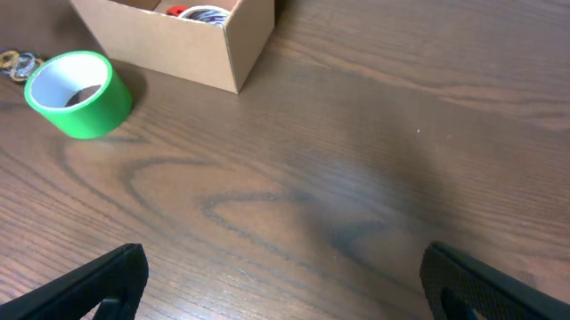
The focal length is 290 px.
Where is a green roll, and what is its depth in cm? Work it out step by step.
Position in the image: (80, 70)
Endpoints: (53, 58), (103, 134)
Size in pixels = √((103 - 53)² + (134 - 58)²) = 91 px
Physical size ≈ 9.9 cm
Distance = focal length × physical size / size in pixels = 290 × 9.9 / 91 = 31.5 cm
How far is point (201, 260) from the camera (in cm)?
27.0
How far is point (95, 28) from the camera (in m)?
0.34
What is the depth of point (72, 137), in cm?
32.9
